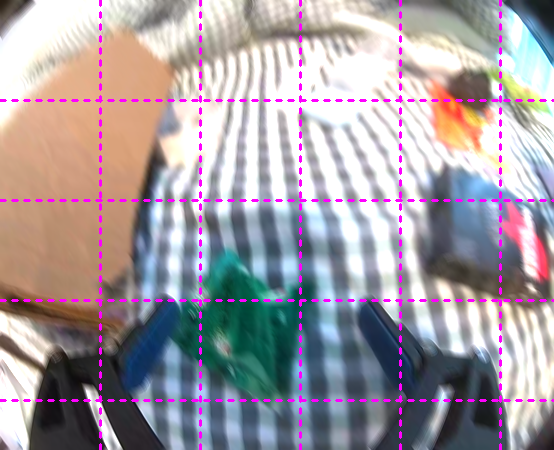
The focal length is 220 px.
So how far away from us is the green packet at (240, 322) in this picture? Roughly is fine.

Seen from the camera, the green packet at (240, 322) lies at a depth of 99 millimetres.

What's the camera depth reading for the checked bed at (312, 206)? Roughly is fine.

Along the camera's viewing axis, the checked bed at (312, 206) is 140 millimetres out.

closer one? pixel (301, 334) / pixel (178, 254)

In the depth comparison of pixel (301, 334) and pixel (178, 254), the closer one is pixel (301, 334).

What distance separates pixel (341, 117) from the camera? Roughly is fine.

Measured from the camera, pixel (341, 117) is 169 millimetres away.

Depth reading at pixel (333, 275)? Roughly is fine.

From the lens, pixel (333, 275) is about 115 millimetres away.

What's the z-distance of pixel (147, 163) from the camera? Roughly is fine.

Pixel (147, 163) has a depth from the camera of 135 millimetres.

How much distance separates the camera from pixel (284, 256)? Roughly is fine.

The photo places pixel (284, 256) at a depth of 125 millimetres.

